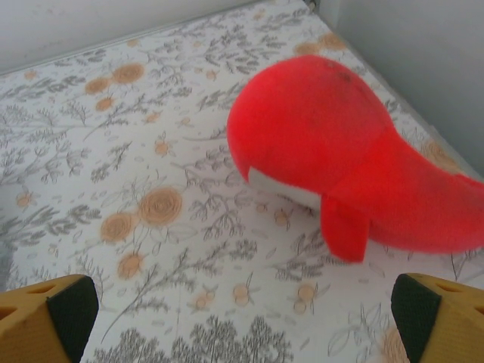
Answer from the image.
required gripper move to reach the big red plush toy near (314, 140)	right: 4.5 centimeters; up: 1.1 centimeters; forward: 11.2 centimeters
